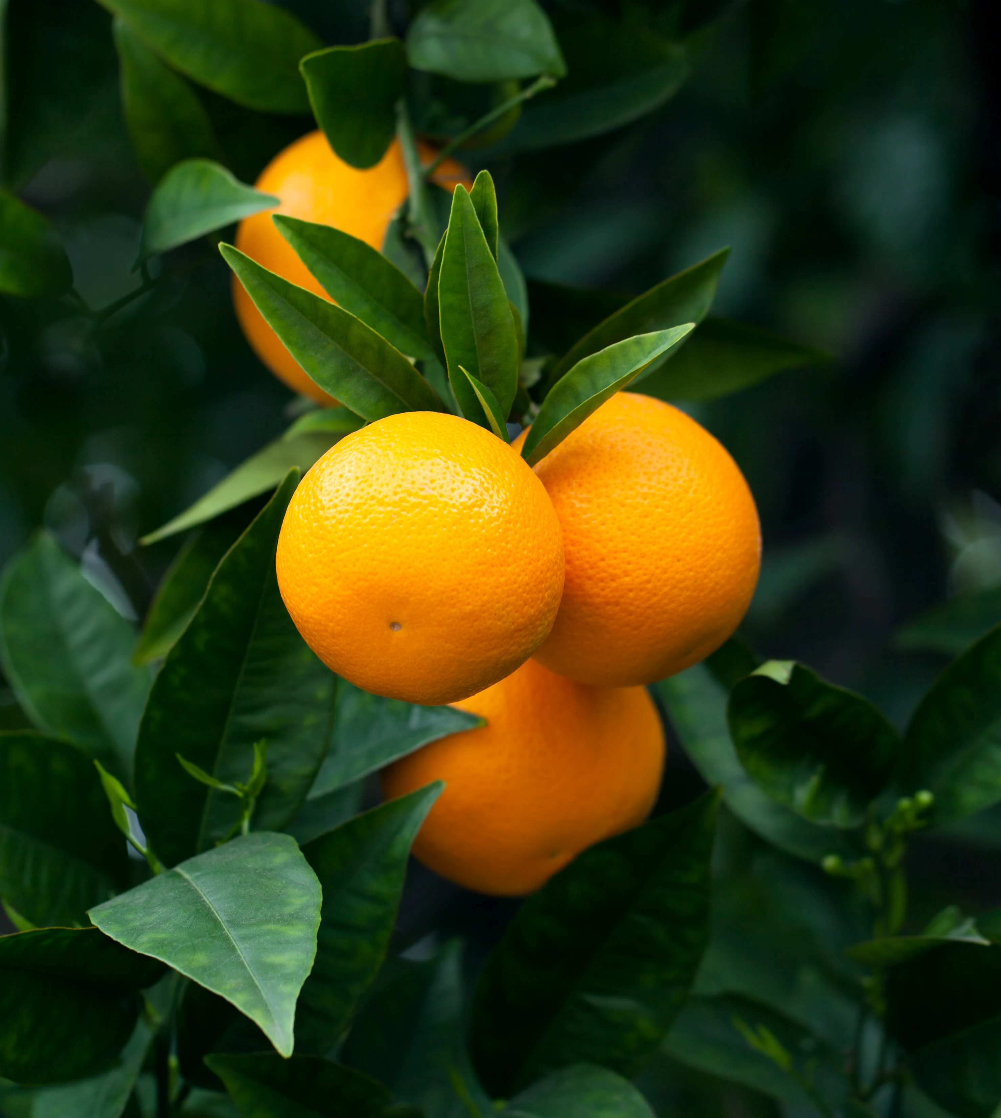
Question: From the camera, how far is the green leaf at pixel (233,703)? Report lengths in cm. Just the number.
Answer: 45.5

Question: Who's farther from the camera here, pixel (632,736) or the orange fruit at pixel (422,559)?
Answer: pixel (632,736)

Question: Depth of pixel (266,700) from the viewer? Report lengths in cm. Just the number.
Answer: 45.6

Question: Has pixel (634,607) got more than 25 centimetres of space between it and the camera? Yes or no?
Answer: yes

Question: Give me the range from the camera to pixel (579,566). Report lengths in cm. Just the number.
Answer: 42.6

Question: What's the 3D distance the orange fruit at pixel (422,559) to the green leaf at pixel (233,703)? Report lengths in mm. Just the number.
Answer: 100

